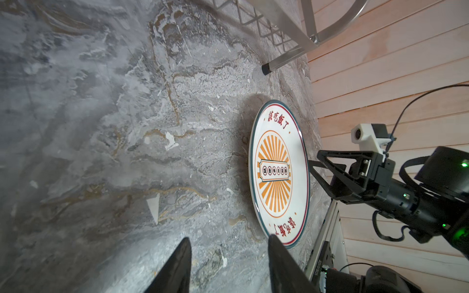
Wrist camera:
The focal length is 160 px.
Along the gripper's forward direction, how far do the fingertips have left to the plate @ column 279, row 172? Around 157mm forward.
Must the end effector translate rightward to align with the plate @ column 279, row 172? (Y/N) Y.
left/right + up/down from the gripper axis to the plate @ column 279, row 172 Go 78mm right and 61mm down.
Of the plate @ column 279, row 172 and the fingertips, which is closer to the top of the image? The plate @ column 279, row 172 is closer to the top edge than the fingertips.
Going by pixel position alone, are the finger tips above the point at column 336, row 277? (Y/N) Y.
